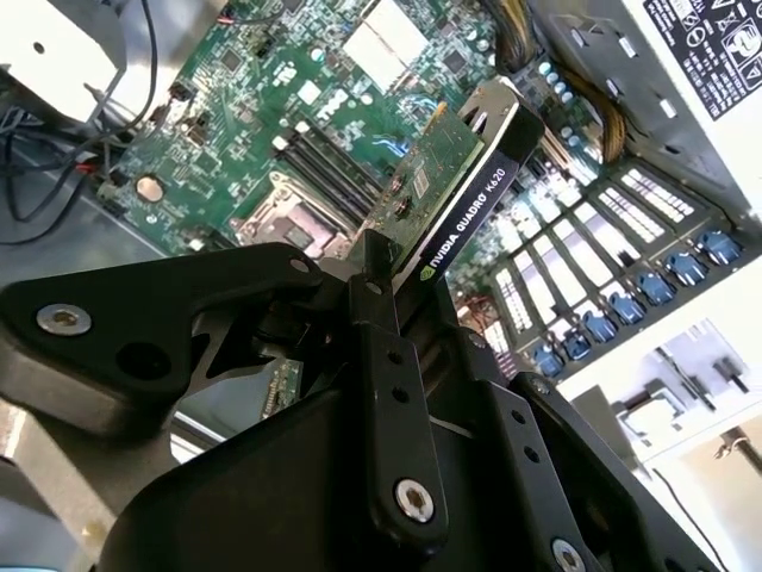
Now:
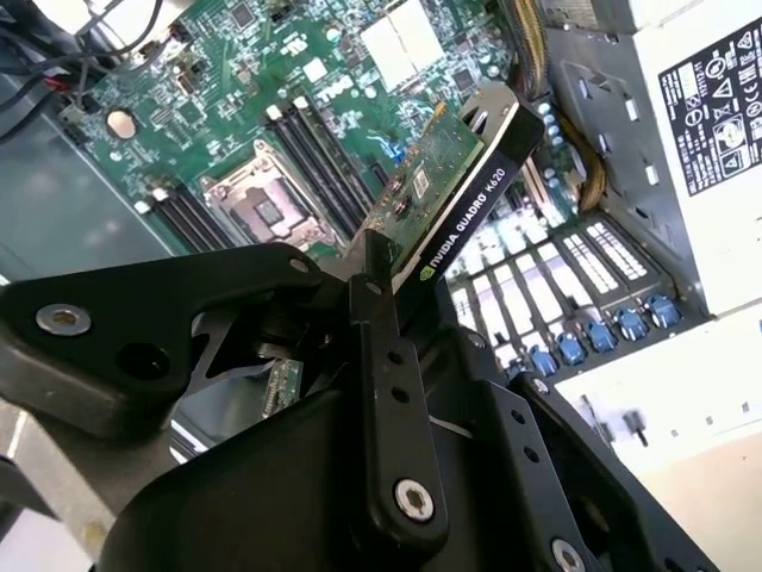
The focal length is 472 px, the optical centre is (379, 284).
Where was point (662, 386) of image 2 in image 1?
[751, 325]
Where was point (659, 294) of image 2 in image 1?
[711, 231]
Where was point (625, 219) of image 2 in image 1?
[659, 160]
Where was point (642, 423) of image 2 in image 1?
[736, 369]
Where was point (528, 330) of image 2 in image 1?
[581, 298]
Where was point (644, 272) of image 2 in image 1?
[691, 210]
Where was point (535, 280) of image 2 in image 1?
[577, 245]
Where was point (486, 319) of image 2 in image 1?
[533, 296]
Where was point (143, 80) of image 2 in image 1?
[159, 144]
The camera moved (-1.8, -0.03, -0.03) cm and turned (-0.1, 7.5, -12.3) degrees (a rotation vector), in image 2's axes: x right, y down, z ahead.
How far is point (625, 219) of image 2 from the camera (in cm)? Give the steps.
Same point in image 1: (659, 160)
Lens distortion: small
Without the rotation = (659, 160) rotated by (0.1, -7.5, 12.3) degrees = (600, 219)
Shift in x = 600 − 625 = -25 px
Pixels from centre = 600 − 379 = 221 px
Depth = (focal length × move right − pixels from centre × move ahead) ÷ shift = (472 × (-1.8) − 221 × (-0.03)) ÷ (-25) = (-849.6 − (-6.63)) ÷ (-25) = -842.97 ÷ (-25) = 33.7 cm
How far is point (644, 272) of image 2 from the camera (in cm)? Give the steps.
Same point in image 1: (691, 210)
Lens distortion: small
Without the rotation = (691, 210) rotated by (0.1, -7.5, 12.3) degrees = (617, 272)
Shift in x = 617 − 644 = -27 px
Pixels from centre = 617 − 379 = 238 px
Depth = (focal length × move right − pixels from centre × move ahead) ÷ shift = (472 × (-1.8) − 238 × (-0.03)) ÷ (-27) = (-849.6 − (-7.14)) ÷ (-27) = -842.46 ÷ (-27) = 31.2 cm
